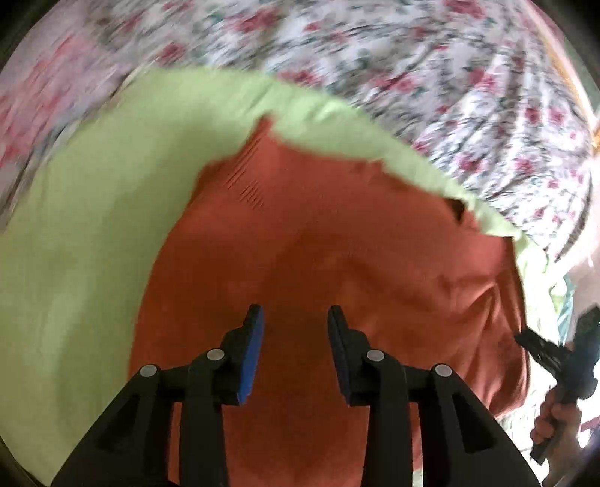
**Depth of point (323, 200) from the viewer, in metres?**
0.187

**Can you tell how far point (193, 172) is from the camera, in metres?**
0.179

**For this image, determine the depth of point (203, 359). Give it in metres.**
0.071

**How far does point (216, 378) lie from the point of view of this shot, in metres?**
0.067

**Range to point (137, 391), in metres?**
0.052

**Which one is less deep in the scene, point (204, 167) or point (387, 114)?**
point (204, 167)

